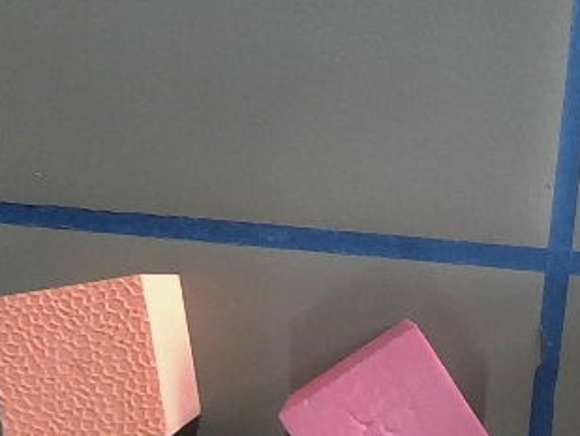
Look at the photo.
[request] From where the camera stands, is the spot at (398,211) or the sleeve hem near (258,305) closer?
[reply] Not in view
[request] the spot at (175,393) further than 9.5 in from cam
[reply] Yep
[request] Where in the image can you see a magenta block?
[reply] (391,435)
